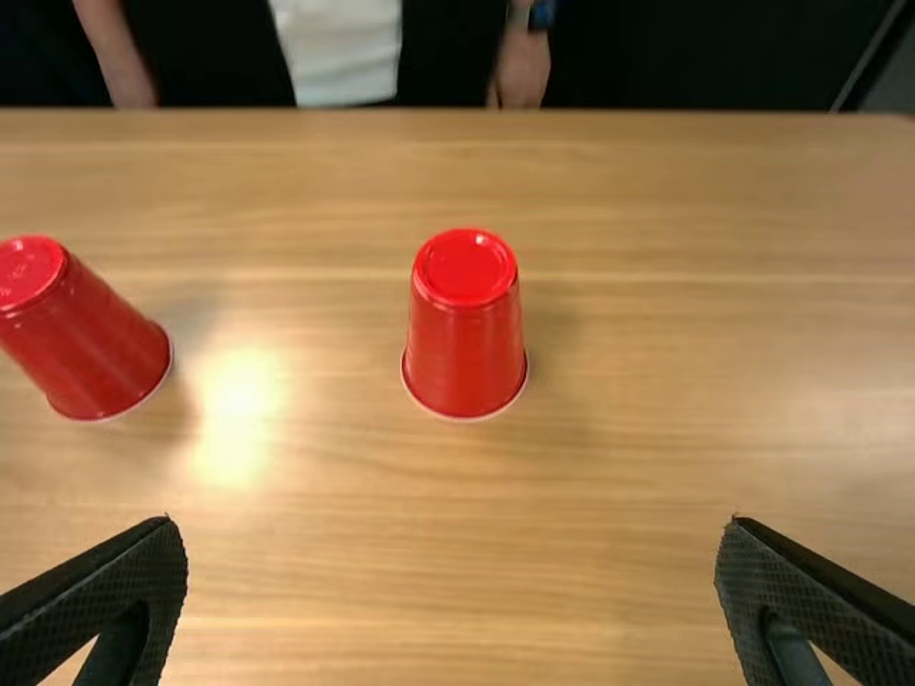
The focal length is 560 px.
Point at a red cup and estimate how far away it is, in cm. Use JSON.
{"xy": [90, 350], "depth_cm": 36.9}
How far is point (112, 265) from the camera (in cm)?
49.1
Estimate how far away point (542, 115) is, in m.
0.595
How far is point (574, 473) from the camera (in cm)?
37.6
